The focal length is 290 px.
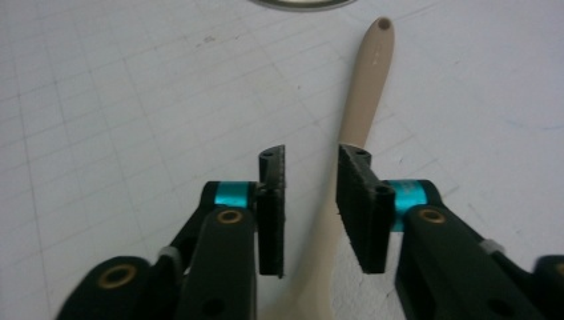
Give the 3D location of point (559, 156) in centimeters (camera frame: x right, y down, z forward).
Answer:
(16.7, -0.2, 17.3)

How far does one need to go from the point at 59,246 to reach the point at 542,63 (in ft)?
1.09

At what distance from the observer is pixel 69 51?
0.22 meters

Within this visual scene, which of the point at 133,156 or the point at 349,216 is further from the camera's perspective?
the point at 133,156

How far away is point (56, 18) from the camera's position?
0.24 meters

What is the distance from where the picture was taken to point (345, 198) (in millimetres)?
95

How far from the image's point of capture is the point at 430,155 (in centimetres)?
17.4

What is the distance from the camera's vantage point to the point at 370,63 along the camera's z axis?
197 millimetres

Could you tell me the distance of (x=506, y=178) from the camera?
16.6cm

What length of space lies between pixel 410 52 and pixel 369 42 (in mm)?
35

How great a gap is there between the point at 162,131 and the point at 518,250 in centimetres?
20.9

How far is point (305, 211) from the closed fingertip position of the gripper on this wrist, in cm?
5.0

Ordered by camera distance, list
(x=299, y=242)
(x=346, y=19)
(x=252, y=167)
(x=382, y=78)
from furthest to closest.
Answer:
(x=346, y=19) → (x=382, y=78) → (x=252, y=167) → (x=299, y=242)

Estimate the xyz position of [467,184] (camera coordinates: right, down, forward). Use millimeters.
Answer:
(106, 14, 164)

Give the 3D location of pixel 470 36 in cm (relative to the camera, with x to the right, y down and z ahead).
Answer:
(14.7, -9.6, 22.4)

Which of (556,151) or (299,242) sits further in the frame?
(556,151)

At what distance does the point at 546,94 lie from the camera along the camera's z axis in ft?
0.64

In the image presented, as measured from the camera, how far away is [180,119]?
18.7 cm

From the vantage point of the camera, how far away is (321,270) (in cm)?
14.3

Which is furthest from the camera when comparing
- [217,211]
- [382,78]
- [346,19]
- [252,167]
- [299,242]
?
[346,19]

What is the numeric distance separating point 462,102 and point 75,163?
0.818 feet

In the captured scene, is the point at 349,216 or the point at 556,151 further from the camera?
the point at 556,151

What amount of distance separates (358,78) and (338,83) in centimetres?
1.4

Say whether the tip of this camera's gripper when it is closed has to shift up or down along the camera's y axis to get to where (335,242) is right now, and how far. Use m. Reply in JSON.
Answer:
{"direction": "down", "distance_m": 0.036}

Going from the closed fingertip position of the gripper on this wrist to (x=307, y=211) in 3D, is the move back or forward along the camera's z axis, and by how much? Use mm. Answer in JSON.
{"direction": "forward", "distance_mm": 45}

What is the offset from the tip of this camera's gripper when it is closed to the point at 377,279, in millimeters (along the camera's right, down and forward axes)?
(38, 52, 29)

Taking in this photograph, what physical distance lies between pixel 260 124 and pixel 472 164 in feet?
0.43
